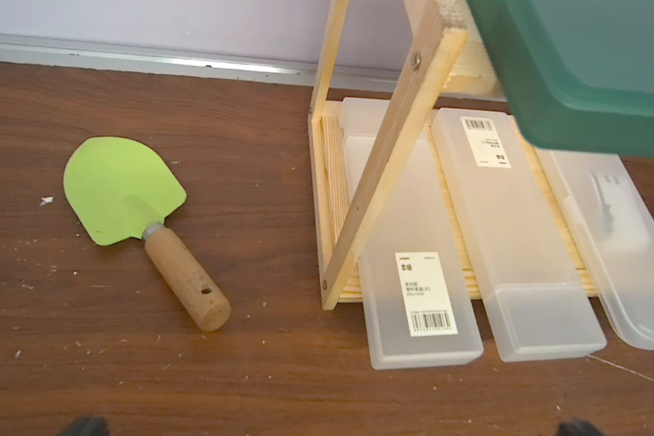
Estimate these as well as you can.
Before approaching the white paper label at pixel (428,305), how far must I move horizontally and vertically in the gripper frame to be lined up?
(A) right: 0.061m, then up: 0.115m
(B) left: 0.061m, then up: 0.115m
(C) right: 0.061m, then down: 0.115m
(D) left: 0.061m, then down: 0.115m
C
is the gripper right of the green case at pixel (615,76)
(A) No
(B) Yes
A
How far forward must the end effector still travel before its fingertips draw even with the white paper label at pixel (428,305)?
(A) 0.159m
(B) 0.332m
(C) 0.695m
A
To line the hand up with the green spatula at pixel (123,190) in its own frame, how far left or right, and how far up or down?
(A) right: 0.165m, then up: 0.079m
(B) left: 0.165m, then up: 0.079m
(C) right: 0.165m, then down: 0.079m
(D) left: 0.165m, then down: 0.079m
D
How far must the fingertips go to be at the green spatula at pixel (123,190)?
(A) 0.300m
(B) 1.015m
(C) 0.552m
A
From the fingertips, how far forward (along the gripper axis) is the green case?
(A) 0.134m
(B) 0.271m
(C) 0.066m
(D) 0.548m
C
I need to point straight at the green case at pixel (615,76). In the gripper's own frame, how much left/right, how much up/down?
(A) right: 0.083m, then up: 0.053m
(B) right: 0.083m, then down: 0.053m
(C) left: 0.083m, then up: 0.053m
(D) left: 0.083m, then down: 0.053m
A
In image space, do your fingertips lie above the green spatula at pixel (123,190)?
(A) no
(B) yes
A
